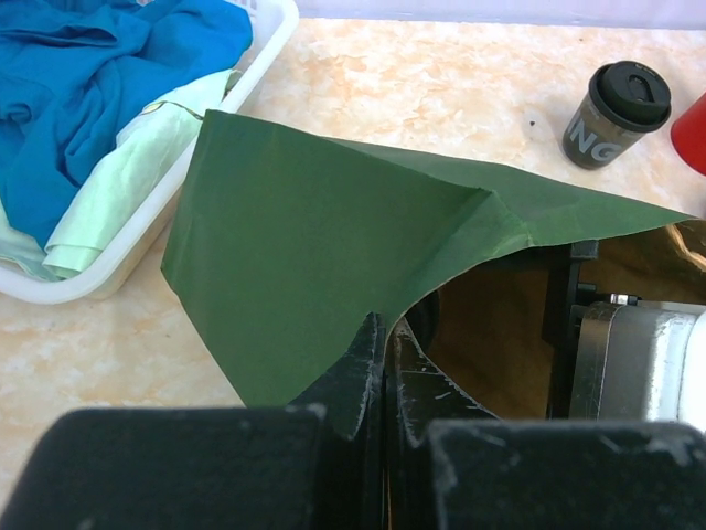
**How far is it from the fingertips to the black cup @ (623, 110)?**
The gap is 43.9 cm.

